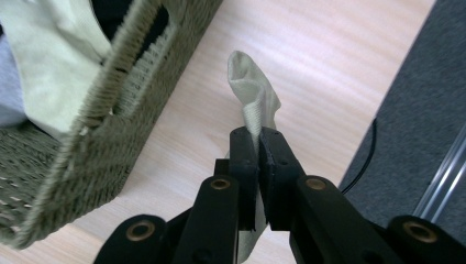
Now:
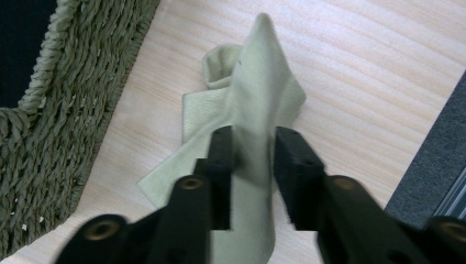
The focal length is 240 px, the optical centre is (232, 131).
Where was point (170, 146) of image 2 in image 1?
[192, 147]
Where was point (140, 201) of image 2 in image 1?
[168, 186]
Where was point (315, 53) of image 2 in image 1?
[290, 92]
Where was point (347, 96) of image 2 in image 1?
[309, 119]
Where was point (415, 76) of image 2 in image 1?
[350, 109]
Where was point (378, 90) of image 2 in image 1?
[328, 117]
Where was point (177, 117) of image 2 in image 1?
[199, 128]
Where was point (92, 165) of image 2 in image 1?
[136, 159]
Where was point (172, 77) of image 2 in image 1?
[197, 102]
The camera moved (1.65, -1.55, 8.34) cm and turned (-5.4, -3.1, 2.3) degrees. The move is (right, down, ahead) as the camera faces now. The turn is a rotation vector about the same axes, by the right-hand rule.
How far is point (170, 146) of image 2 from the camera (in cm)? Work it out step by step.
Same point in image 1: (192, 147)
Lens distortion: small
With the camera's turn undone = (192, 147) rotated by (5.4, 3.1, -2.3) degrees = (206, 126)
Disparity in x = 206 − 170 = 36 px
Pixels from centre = 206 − 232 = -26 px
Depth = (focal length × move right − pixels from centre × move ahead) / disparity = (240 × 1.65 − (-26) × 8.34) / 36 = (396 − (-216.84)) / 36 = 612.84 / 36 = 17.0 cm
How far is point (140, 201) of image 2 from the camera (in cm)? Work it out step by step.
Same point in image 1: (168, 186)
Lens distortion: small
With the camera's turn undone = (168, 186) rotated by (5.4, 3.1, -2.3) degrees = (184, 164)
Disparity in x = 184 − 140 = 44 px
Pixels from centre = 184 − 232 = -48 px
Depth = (focal length × move right − pixels from centre × move ahead) / disparity = (240 × 1.65 − (-48) × 8.34) / 44 = (396 − (-400.32)) / 44 = 796.32 / 44 = 18.1 cm
